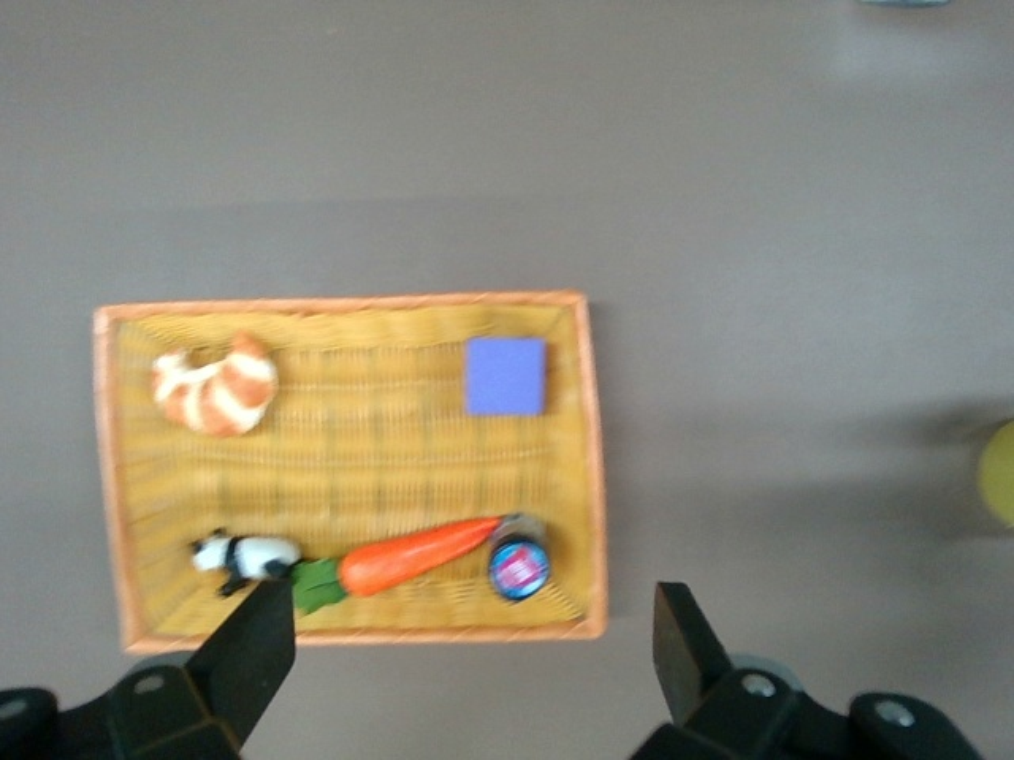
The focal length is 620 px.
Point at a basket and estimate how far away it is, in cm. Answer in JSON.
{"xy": [365, 452], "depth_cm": 55.1}
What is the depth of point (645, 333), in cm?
55.6
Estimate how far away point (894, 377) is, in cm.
56.1
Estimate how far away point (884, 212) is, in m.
0.56
